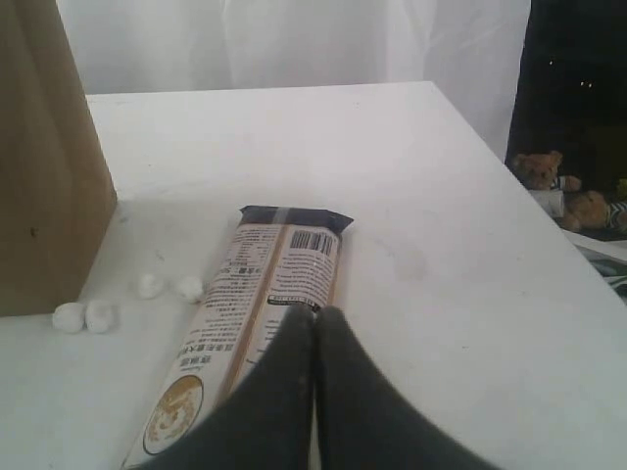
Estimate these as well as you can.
Query: How far would I have to move to get from the surface at (x=40, y=222) to the surface at (x=518, y=373) in a straight line? Tell me briefly.
Result: About 0.32 metres, straight-line.
Query: If I'm looking through this camera, how far away is the surface at (x=292, y=200)? Answer in a sentence.
Result: I'd say 0.47 metres.
Query: which is nearer, the surface at (x=40, y=222) or the surface at (x=595, y=70)
Tell me briefly.
Result: Closer: the surface at (x=40, y=222)
Query: how far away is the surface at (x=28, y=245) from the camera in this shot
Answer in a sentence.
Result: It's 0.32 metres away.
Query: From this vantage point, how far off is the surface at (x=217, y=41)? Tell me briefly.
Result: Looks like 0.73 metres.
Query: Estimate the camera's range to the surface at (x=579, y=187). Tell me briefly.
Result: About 1.53 metres from the camera.
Query: At what distance from the camera does the surface at (x=518, y=373) appear? Answer in a sentence.
Result: The camera is 0.30 metres from the surface at (x=518, y=373).
